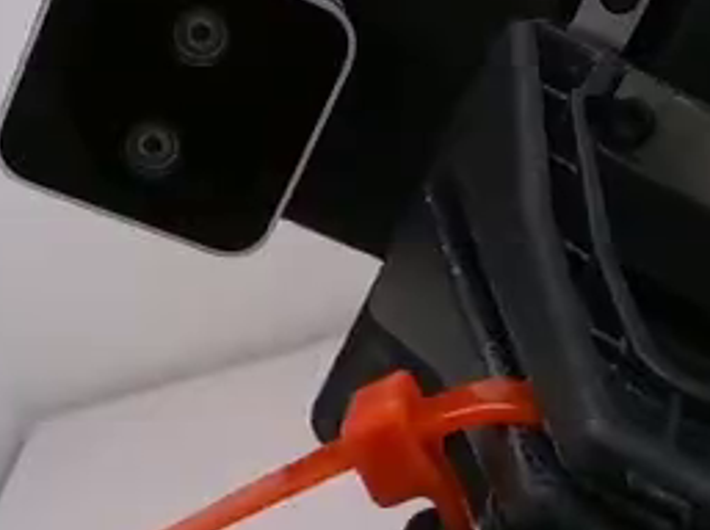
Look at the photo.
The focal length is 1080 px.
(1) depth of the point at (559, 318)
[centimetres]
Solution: 8.8 centimetres
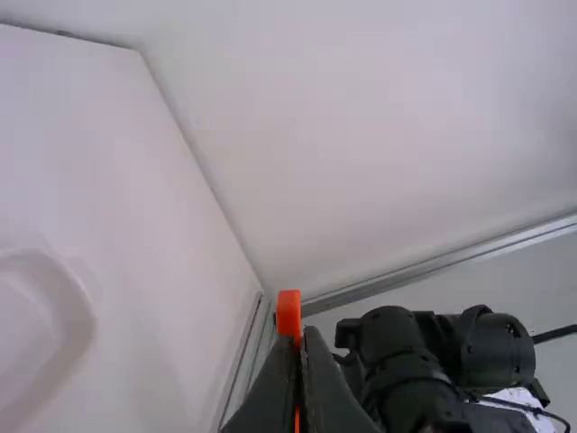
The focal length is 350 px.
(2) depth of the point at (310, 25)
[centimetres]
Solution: 78.0 centimetres
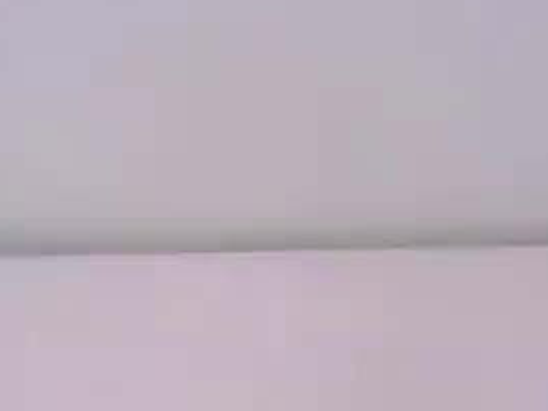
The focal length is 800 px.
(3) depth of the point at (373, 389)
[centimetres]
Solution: 43.3 centimetres
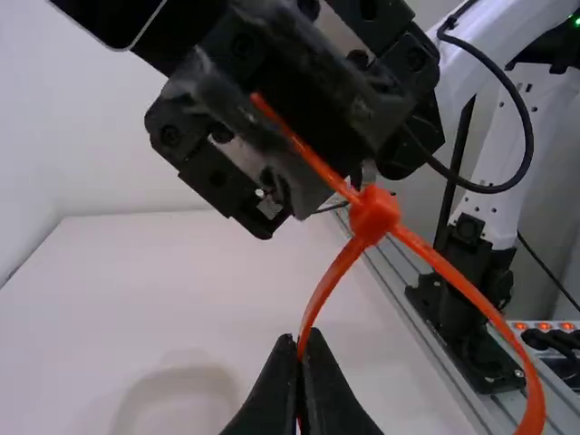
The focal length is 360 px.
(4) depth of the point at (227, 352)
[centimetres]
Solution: 50.3 centimetres
